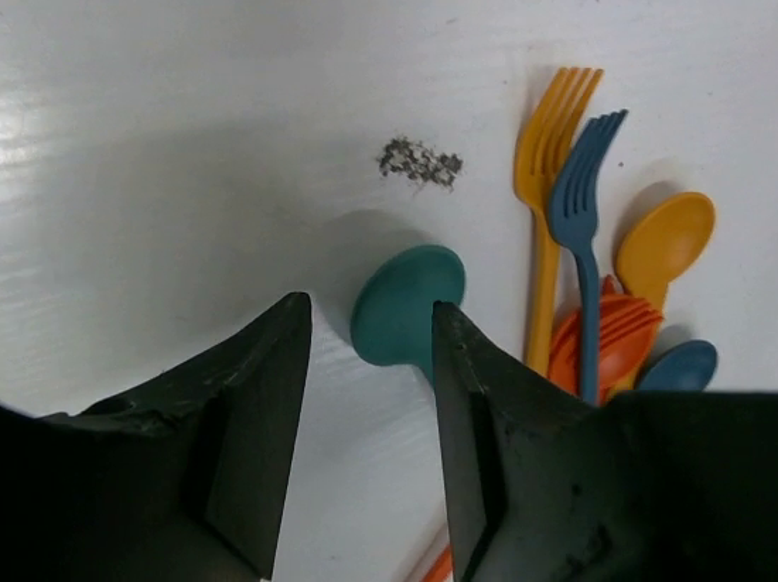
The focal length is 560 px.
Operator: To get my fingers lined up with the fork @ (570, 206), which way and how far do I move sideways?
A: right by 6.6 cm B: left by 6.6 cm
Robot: A: right by 6.6 cm
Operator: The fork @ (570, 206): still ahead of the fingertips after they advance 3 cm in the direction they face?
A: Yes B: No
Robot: A: Yes
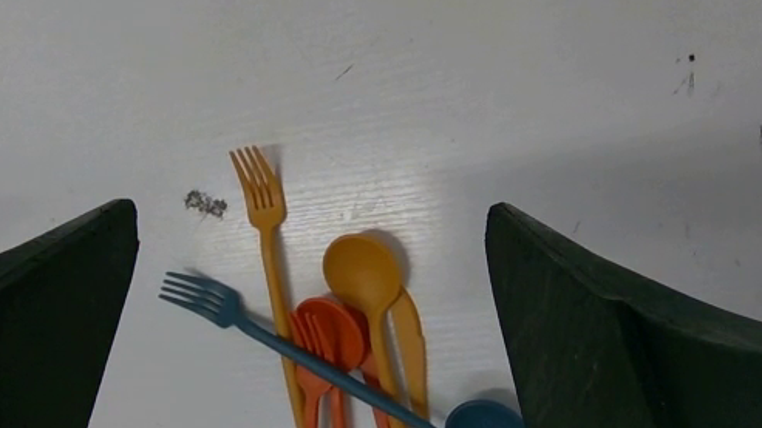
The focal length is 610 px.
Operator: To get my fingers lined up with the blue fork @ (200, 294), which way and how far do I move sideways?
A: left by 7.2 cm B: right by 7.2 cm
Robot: A: left by 7.2 cm
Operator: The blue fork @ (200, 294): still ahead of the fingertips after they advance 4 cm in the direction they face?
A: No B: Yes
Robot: B: Yes
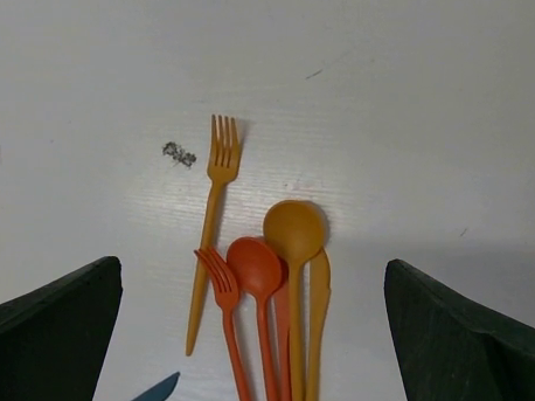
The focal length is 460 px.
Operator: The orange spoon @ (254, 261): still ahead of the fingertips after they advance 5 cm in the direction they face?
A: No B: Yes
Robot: B: Yes
